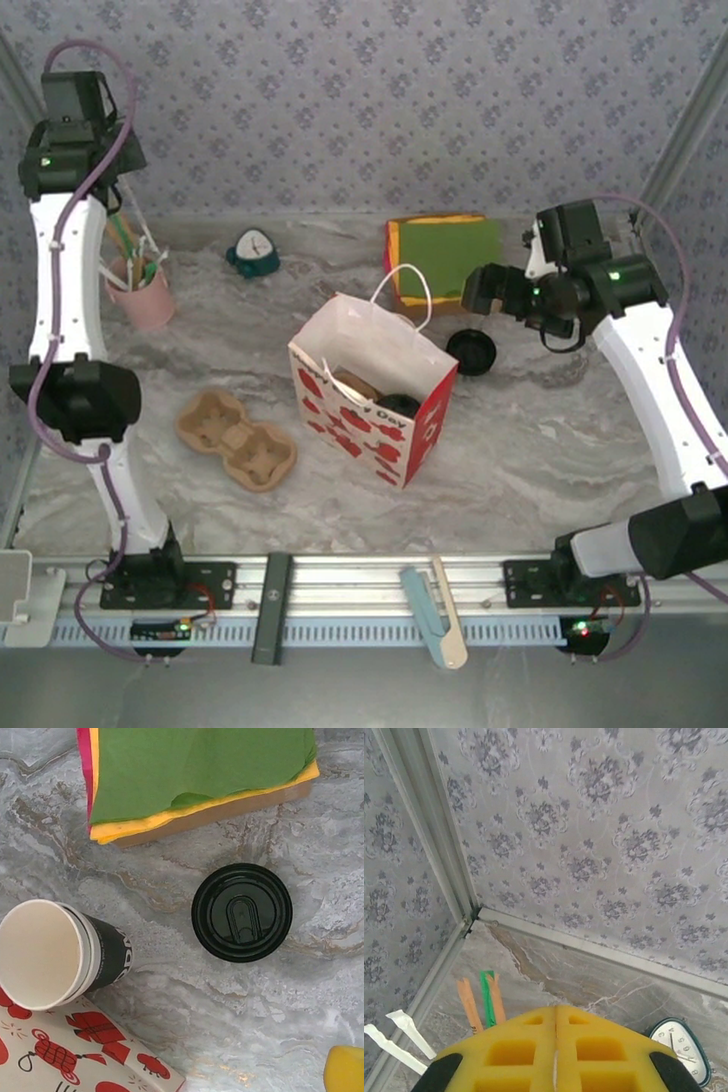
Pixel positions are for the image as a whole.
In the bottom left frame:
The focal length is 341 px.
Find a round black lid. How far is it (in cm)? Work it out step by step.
Location: (241, 912)
Endpoints: (191, 913), (292, 913)
Span in the image = 292 - 191 = 101 px
True span ~ 8.9 cm
Distance from the camera = focal length * true span / span in the image = 341 * 8.9 / 101 = 30.0 cm
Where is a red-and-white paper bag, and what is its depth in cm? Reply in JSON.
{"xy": [7, 1076], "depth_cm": 20.8}
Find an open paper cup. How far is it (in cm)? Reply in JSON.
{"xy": [54, 954], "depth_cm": 27.5}
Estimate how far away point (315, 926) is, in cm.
31.2
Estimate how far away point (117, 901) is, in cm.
38.9
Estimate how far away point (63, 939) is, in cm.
26.9
